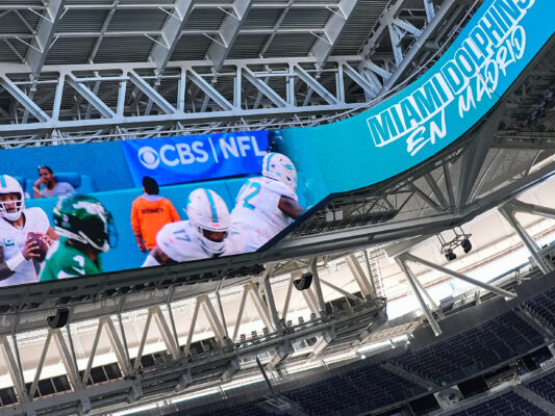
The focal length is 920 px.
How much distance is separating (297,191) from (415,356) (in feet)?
63.4

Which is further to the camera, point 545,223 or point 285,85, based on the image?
point 545,223

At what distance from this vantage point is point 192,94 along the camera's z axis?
2833 centimetres

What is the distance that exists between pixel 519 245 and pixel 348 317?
730 inches

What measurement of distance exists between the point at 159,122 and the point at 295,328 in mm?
12677

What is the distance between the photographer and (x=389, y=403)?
131ft

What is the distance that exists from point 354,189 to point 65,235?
772 centimetres

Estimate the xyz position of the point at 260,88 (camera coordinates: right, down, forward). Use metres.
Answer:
(-0.49, -3.53, 27.23)

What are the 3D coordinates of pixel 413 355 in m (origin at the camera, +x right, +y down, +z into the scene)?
(6.20, 6.69, 41.90)

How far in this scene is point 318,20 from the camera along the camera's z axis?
90.6 feet

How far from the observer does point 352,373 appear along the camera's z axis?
41110 millimetres

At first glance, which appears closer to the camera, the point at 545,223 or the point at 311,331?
the point at 311,331

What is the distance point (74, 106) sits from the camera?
27205 millimetres

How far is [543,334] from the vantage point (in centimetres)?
4047

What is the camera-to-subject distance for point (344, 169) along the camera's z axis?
25.0 metres

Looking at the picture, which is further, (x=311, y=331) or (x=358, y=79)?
(x=311, y=331)

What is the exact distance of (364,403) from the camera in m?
39.6

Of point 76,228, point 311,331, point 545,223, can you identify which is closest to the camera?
point 76,228

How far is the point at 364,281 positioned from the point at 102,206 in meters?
17.0

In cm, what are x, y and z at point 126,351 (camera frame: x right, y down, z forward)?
(-507, 481, 3084)

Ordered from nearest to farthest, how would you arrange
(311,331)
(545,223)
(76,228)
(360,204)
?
(76,228)
(360,204)
(311,331)
(545,223)

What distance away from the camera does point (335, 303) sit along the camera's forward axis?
1893 inches

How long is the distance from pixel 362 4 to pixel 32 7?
9705 millimetres
